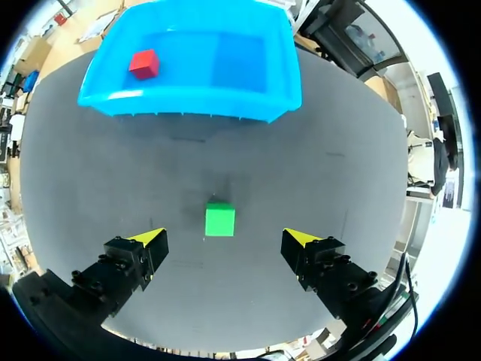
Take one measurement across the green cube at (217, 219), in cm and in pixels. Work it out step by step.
Real span ≈ 2.9 cm
Edge pixels: (205, 219), (234, 219)
Span in the image = 234 − 205 = 29 px
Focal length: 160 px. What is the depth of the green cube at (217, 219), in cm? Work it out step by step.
Depth = focal length × real span / span in the image = 160 × 2.9 / 29 = 16.0 cm
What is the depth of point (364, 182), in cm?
21.2
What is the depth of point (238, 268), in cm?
18.9
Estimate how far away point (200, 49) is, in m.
0.17
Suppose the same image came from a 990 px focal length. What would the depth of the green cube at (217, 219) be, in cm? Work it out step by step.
Depth = focal length × real span / span in the image = 990 × 2.9 / 29 = 99.0 cm
